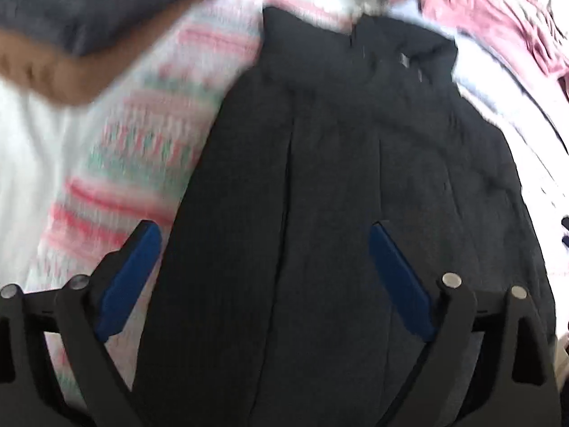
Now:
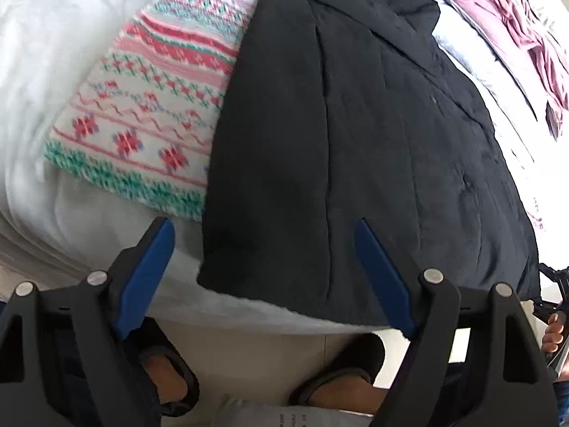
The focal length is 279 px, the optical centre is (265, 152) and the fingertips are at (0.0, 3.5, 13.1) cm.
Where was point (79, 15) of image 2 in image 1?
[17, 183]
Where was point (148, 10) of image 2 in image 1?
[80, 170]
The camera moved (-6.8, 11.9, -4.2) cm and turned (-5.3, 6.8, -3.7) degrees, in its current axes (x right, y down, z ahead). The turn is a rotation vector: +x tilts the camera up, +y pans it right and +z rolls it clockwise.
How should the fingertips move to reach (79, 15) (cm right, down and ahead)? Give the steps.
Match in image 1: (17, 183)
Lens distortion: too large to triangulate
Estimated depth ≈ 19.0 cm
Right of the camera ≈ -17.1 cm
Down from the camera ≈ -12.6 cm
Offset = (right, down, depth) - fingertips = (-17.1, -12.6, 19.0) - (0.0, 3.5, 13.1) = (-17.1, -16.1, 5.9) cm
Would the fingertips close on that exact spot? no
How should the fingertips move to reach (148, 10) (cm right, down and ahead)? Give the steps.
Match in image 1: (80, 170)
Lens distortion: too large to triangulate
Estimated depth ≈ 22.4 cm
Right of the camera ≈ -11.2 cm
Down from the camera ≈ -13.6 cm
Offset = (right, down, depth) - fingertips = (-11.2, -13.6, 22.4) - (0.0, 3.5, 13.1) = (-11.2, -17.1, 9.3) cm
Would the fingertips close on that exact spot? no
